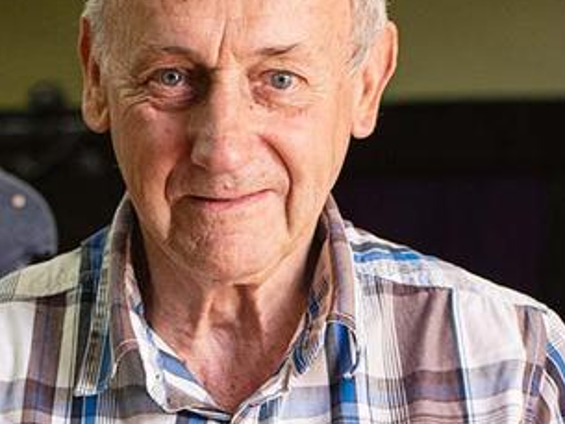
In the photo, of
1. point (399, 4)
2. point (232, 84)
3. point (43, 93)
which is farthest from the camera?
point (399, 4)

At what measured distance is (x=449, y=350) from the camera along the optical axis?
1.30 meters

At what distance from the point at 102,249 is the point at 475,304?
339mm

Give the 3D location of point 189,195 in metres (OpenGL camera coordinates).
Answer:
(-0.08, 0.01, -1.20)

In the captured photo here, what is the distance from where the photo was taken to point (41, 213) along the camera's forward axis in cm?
205

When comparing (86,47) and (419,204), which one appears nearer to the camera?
(86,47)

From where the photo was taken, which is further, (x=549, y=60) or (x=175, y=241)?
(x=549, y=60)

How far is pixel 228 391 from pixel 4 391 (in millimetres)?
196

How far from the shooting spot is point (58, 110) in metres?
6.75

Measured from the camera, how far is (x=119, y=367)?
1267 millimetres

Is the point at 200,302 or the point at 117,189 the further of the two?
the point at 117,189

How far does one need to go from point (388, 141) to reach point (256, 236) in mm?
6468

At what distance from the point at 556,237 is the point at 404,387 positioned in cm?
654

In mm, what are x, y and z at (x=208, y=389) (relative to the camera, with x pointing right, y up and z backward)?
(-65, -155, -1290)

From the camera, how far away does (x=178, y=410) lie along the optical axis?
1.25m

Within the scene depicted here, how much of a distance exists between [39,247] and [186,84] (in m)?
0.90

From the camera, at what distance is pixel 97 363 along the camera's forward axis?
4.20ft

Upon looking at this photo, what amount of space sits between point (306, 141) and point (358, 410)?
0.24 metres

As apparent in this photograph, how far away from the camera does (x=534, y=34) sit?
788 centimetres

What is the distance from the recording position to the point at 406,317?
132 cm

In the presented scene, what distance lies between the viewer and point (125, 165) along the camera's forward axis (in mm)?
1235

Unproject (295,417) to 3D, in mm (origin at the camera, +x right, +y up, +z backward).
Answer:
(11, -175, -1263)

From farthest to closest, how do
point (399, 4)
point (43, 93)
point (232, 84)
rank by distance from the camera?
point (399, 4), point (43, 93), point (232, 84)
